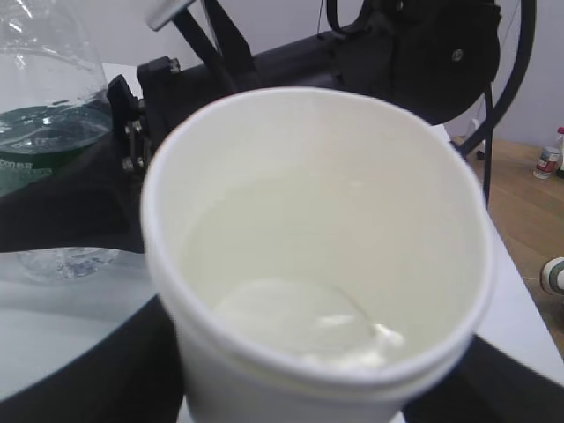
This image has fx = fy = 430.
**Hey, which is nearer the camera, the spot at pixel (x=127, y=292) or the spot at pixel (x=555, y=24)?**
the spot at pixel (x=127, y=292)

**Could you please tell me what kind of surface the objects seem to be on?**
A smooth white tabletop.

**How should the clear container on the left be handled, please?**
Gently and upright, to avoid spilling.

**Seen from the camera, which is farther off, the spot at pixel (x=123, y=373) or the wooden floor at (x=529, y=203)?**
the wooden floor at (x=529, y=203)

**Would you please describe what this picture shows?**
A white cup is close to the camera, with a black robotic gripper and a clear container holding dark green contents behind it, over a white surface.

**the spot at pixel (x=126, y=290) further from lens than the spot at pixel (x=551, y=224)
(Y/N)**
N

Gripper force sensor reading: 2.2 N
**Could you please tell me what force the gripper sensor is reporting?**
2.2 N.

